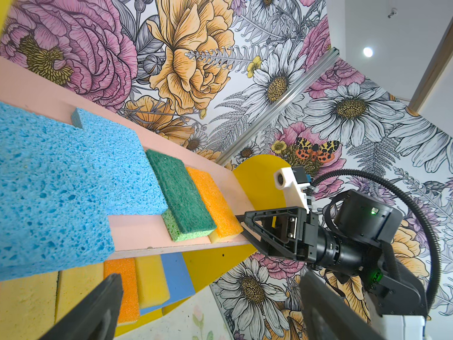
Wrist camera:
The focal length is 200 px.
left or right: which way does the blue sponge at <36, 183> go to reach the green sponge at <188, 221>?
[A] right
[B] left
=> A
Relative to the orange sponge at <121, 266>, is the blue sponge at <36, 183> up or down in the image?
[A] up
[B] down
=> A
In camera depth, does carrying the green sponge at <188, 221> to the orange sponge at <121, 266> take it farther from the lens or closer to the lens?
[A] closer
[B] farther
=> B
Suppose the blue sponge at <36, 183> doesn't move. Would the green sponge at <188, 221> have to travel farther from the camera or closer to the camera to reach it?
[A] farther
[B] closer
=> B
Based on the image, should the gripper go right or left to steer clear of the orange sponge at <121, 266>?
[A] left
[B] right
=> B
